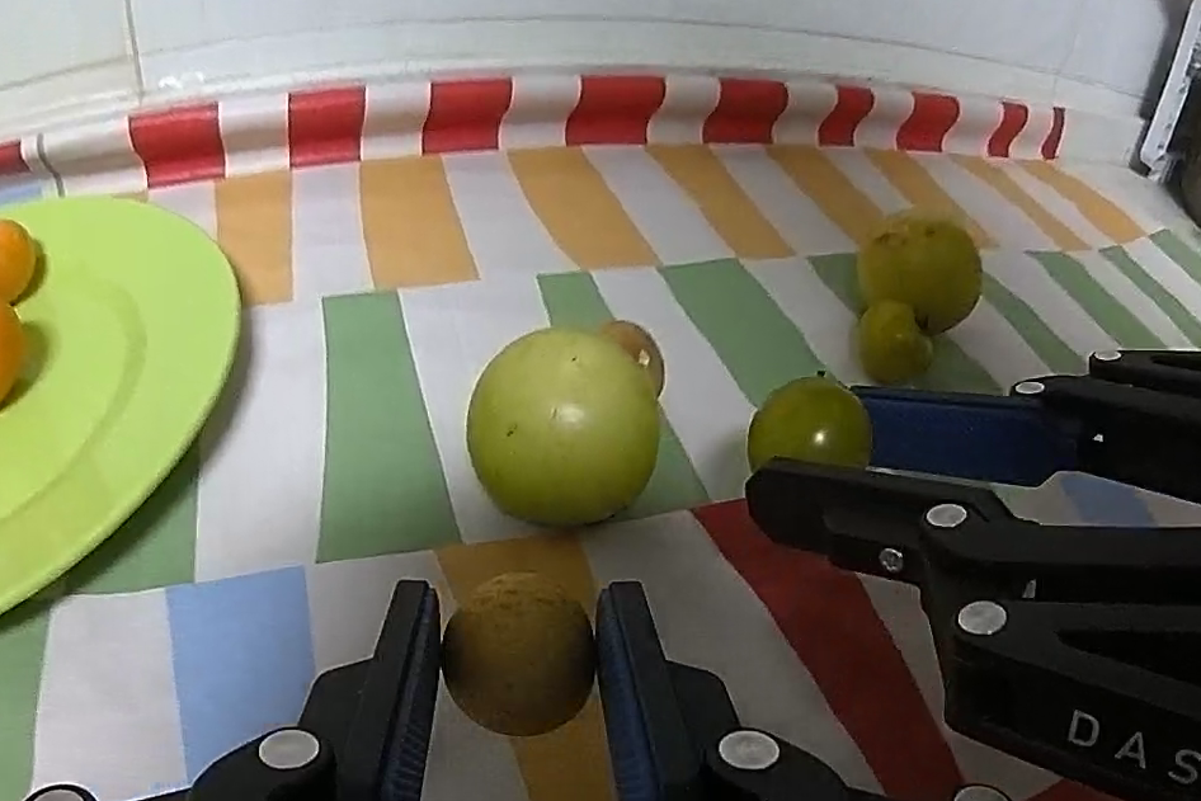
Prompt: If the large green tomato @ 564,417 and the small brown round fruit @ 514,645 were lined up directly in front of the lens without changing how far each is from it, which would stay fully visible, the large green tomato @ 564,417 or the small brown round fruit @ 514,645?
Response: the small brown round fruit

Prompt: If the picture were mirrored top-to-bottom, would the large green tomato @ 564,417 then sit nearer the bottom edge than the small brown round fruit @ 514,645?
Response: yes

Prompt: Which half of the photo could you skip when looking for the part of the green plate @ 133,314, left or right?
Response: right

